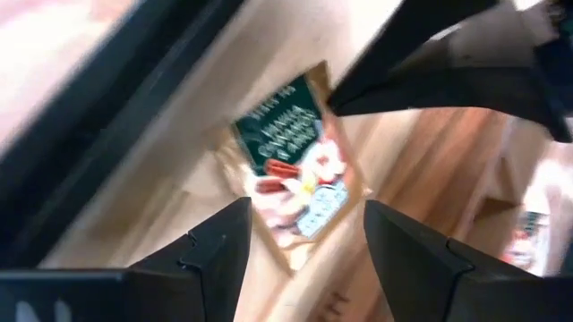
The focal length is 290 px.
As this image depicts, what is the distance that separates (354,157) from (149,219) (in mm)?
99

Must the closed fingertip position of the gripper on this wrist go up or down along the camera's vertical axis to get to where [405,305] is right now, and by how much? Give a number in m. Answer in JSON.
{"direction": "down", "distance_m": 0.020}

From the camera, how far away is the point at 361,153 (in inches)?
6.14

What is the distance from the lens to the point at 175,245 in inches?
2.63

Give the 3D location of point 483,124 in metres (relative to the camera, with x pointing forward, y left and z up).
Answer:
(0.151, -0.102, 0.020)

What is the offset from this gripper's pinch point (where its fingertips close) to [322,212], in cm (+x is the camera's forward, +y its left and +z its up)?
(2.9, -0.6, -0.4)

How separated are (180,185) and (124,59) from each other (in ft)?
0.143

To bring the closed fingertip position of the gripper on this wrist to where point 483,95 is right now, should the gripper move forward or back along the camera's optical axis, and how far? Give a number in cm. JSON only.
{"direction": "back", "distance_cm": 2.4}

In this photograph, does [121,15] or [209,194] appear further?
[209,194]

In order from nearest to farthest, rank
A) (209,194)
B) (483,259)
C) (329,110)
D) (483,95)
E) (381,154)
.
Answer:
(483,259) < (483,95) < (209,194) < (329,110) < (381,154)

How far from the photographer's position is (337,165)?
140 mm

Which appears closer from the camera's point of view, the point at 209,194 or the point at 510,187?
the point at 209,194

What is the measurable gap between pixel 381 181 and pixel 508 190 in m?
0.091

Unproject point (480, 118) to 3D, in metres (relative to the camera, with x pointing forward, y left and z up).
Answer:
(0.154, -0.103, 0.024)

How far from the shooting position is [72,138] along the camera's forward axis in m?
0.071

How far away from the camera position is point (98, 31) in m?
0.082

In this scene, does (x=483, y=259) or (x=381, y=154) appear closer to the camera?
(x=483, y=259)

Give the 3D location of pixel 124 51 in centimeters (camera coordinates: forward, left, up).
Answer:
(7.8, 4.4, 3.0)

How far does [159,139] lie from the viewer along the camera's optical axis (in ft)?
0.312

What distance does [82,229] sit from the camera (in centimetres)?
8.6

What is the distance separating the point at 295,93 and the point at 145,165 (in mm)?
64

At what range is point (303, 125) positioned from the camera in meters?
0.125

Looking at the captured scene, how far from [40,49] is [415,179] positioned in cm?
16.1

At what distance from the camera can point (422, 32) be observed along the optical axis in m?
0.081

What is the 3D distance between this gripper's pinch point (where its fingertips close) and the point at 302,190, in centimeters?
2.0

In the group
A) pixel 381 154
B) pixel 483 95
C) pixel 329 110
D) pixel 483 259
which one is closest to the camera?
pixel 483 259
